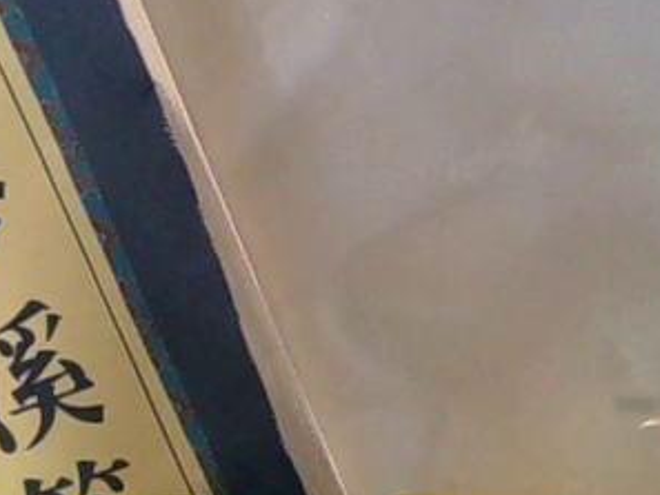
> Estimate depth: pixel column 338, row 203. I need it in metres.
0.093
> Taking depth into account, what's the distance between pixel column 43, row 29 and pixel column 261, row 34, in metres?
0.022
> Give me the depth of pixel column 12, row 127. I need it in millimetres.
87
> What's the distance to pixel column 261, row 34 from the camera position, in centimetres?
9.1
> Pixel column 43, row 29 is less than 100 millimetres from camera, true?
Yes.
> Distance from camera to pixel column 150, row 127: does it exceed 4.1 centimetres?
Yes.
